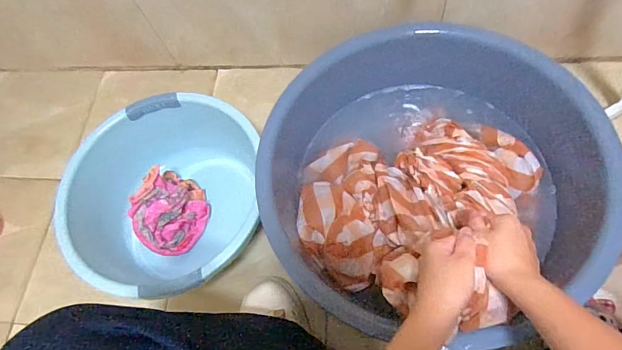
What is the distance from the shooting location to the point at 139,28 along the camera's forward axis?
0.858 meters

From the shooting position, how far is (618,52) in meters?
0.769

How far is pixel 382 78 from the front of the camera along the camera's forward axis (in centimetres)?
74.8

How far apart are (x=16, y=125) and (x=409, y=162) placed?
0.899 metres

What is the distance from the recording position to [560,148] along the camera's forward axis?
1.965ft

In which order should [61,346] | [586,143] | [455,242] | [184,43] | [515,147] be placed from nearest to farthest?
[61,346] → [455,242] → [586,143] → [515,147] → [184,43]

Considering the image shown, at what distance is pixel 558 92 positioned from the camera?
58.8 centimetres

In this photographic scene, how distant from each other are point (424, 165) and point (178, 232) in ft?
1.486

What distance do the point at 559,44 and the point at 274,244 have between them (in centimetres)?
68.3

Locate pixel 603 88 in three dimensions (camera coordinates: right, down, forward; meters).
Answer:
(0.563, -0.166, 0.755)

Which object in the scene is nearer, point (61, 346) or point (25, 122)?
point (61, 346)

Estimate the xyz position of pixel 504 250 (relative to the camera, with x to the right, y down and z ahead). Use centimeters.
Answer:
(20.8, 8.1, 42.2)

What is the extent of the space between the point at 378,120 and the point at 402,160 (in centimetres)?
13.4

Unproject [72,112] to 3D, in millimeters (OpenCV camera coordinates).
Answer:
(-567, -148, 932)

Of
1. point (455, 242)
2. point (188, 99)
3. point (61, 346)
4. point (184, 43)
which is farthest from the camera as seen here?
point (184, 43)

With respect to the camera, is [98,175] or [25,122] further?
[25,122]

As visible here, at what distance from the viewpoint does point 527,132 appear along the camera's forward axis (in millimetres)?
644

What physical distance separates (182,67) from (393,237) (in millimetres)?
656

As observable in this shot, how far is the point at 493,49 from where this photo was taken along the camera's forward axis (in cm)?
64.9

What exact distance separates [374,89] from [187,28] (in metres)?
0.436

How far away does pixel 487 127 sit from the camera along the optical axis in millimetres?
688

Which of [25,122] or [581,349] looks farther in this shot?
[25,122]

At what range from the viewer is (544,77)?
1.976ft
